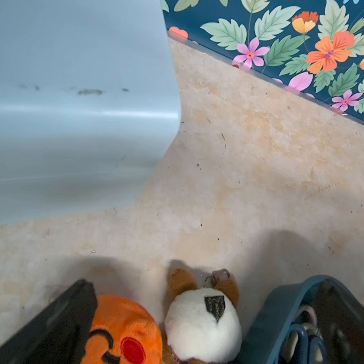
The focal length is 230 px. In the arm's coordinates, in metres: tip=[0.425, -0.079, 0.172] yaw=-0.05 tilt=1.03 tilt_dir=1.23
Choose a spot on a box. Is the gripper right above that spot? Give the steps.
Box: pixel (276, 317)
Going straight down, the gripper lands at: (138, 293)
Gap right in the image ≈ 0.120 m
Gap up in the image ≈ -0.019 m
Image right, in the arm's axes = (cos(yaw), sin(yaw)) = (cos(-0.05), sin(-0.05)) = (0.999, -0.050)
Image up, in the arm's axes = (-sin(yaw), cos(yaw)) = (0.050, 0.999)
Move = gap right × image right + gap up × image up = 0.120 × (0.999, -0.050) + (-0.019) × (0.050, 0.999) = (0.119, -0.025) m
New position = tip + move = (0.425, -0.079) + (0.119, -0.025) = (0.544, -0.104) m
Length of the move = √(0.119² + (-0.025)²) = 0.122 m
Lined up (within 0.02 m)? 0.122 ≥ 0.02, so no
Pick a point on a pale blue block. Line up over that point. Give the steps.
Pale blue block: pixel (12, 74)
Going straight down, the gripper lands at: (138, 293)
Gap right in the image ≈ -0.084 m
Gap up in the image ≈ 0.064 m
Image right, in the arm's axes = (cos(yaw), sin(yaw)) = (cos(-0.05), sin(-0.05)) = (0.999, -0.050)
Image up, in the arm's axes = (-sin(yaw), cos(yaw)) = (0.050, 0.999)
Move = gap right × image right + gap up × image up = -0.084 × (0.999, -0.050) + 0.064 × (0.050, 0.999) = (-0.081, 0.068) m
New position = tip + move = (0.425, -0.079) + (-0.081, 0.068) = (0.344, -0.011) m
Length of the move = √((-0.081)² + 0.068²) = 0.106 m
Already lined up (within 0.02 m)? 0.106 ≥ 0.02, so no
